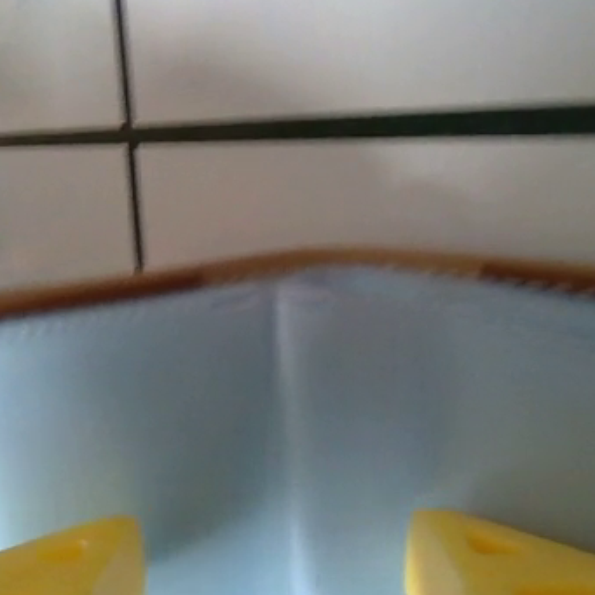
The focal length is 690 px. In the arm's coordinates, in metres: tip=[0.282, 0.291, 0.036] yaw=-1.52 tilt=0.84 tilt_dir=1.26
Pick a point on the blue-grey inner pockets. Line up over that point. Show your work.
Blue-grey inner pockets: at (278, 412)
Where the gripper would land: (351, 507)
Gap right in the picture: about -0.011 m
Gap up in the picture: about 0.013 m
Picture right, in the arm's axes = (cos(yaw), sin(yaw)) = (cos(-1.52), sin(-1.52)) = (0.051, -0.999)
Picture up, in the arm's axes = (-sin(yaw), cos(yaw)) = (0.999, 0.051)
Move = gap right * picture right + gap up * picture up = -0.011 * (0.051, -0.999) + 0.013 * (0.999, 0.051) = (0.012, 0.012) m
Goal = tip + move = (0.282, 0.291) + (0.012, 0.012) = (0.294, 0.303) m
Distance to move = sqrt(0.012^2 + 0.012^2) = 0.017 m
Already lined up (within 0.02 m)? 0.017 < 0.02, so yes
